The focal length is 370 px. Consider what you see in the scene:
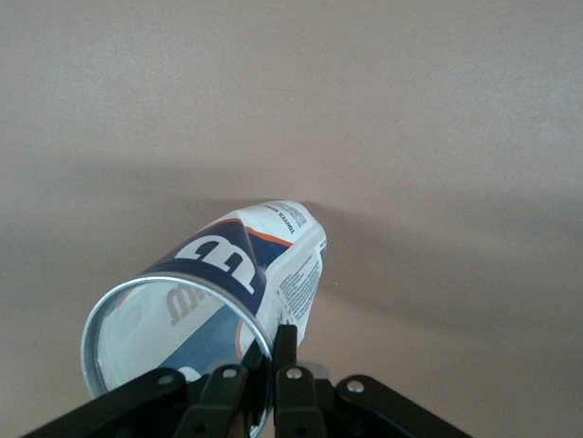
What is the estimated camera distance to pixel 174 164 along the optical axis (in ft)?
1.100

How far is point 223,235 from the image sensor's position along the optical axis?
0.172 meters

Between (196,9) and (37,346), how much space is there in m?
0.377

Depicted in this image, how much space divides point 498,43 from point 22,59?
405mm

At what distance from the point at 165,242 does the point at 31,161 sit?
150 millimetres

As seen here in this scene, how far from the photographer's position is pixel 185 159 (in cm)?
33.3

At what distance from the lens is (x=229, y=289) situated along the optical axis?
133 mm

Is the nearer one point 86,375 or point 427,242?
point 86,375

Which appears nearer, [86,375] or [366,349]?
[86,375]

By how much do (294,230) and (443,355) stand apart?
0.209 meters

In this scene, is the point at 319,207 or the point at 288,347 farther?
the point at 319,207

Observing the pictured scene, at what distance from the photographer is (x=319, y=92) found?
0.306 metres

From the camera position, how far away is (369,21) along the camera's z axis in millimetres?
290

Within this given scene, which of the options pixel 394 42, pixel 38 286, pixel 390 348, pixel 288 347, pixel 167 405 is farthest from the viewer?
pixel 38 286

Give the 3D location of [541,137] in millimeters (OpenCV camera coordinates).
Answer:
(201, -65, 290)

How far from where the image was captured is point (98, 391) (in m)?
0.157

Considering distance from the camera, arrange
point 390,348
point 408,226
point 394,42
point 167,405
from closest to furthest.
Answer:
point 167,405 → point 394,42 → point 408,226 → point 390,348

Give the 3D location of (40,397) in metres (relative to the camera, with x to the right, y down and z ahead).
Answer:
(-0.279, 0.198, 0.411)

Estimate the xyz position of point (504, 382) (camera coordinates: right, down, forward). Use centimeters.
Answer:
(19.8, 15.2, 33.5)

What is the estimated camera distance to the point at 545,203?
11.79 inches

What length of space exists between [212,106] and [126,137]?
8.7 centimetres

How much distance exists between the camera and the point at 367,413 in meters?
0.099

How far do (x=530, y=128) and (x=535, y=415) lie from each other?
0.868 feet
